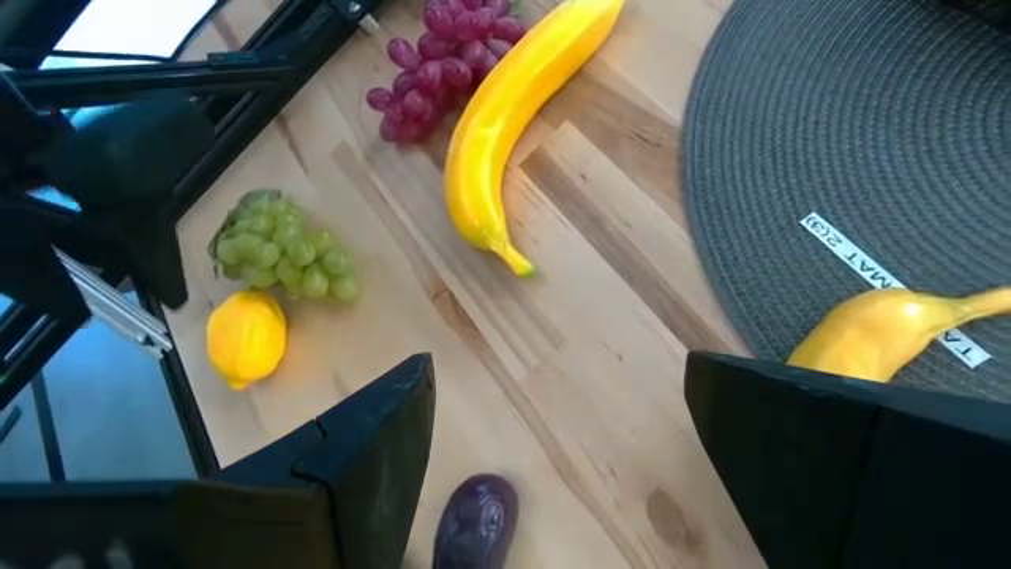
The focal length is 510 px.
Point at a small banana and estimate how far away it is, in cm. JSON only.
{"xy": [901, 323], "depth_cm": 21.2}
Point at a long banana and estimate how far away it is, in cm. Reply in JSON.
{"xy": [493, 120], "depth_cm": 32.2}
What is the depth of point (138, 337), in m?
0.429
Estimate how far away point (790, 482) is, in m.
0.074
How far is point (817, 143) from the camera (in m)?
0.273
